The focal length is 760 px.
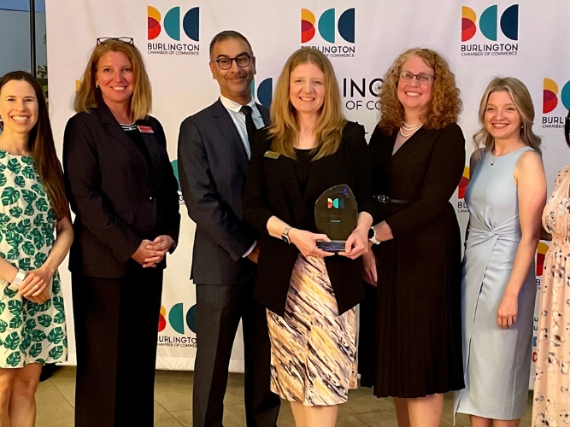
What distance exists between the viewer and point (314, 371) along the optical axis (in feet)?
9.25

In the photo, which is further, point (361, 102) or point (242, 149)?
point (361, 102)

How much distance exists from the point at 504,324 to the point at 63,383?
2980mm

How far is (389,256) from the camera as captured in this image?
9.82ft

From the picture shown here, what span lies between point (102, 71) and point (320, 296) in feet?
4.18

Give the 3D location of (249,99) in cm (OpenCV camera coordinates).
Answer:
(-16, -51, 341)

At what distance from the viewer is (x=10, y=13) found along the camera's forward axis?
6.56m

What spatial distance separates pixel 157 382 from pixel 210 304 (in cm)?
179

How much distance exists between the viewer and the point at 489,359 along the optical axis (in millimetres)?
2954

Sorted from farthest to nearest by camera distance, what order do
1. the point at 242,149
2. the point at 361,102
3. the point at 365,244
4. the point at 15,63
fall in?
the point at 15,63 → the point at 361,102 → the point at 242,149 → the point at 365,244

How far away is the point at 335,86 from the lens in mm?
2863

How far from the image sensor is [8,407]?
299 cm

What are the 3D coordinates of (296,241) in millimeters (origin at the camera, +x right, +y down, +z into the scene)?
(41, 101, 2744)

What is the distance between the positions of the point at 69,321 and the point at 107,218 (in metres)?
2.15

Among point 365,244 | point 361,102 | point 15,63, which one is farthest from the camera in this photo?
point 15,63

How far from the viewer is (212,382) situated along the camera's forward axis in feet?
10.8

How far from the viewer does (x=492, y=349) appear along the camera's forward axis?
2949mm

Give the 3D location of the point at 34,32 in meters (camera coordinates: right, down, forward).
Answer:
(-1.55, -1.12, 4.78)

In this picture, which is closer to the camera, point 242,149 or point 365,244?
point 365,244

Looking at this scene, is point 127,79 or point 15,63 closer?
point 127,79

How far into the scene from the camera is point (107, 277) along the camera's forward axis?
308 cm

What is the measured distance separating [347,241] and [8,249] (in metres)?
1.26

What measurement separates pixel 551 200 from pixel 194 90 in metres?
2.43
